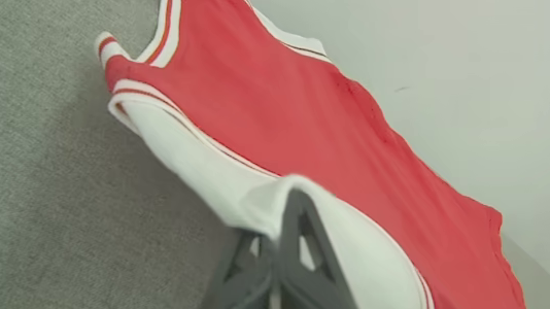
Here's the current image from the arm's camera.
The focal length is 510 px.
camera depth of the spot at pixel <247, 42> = 13.6 inches
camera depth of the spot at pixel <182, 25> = 12.2 inches
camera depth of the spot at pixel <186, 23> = 12.4 inches
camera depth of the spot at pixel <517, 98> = 26.1 inches
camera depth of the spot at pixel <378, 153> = 15.9 inches
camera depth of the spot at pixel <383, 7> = 23.3 inches
